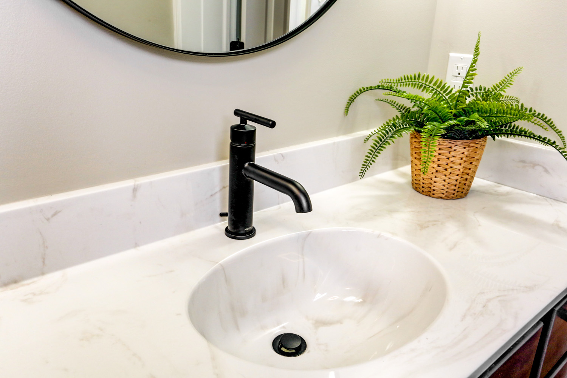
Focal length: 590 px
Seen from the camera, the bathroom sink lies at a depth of 1010mm.
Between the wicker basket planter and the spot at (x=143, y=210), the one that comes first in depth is the spot at (x=143, y=210).
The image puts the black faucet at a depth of 922mm.
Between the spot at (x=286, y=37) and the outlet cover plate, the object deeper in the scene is the outlet cover plate.
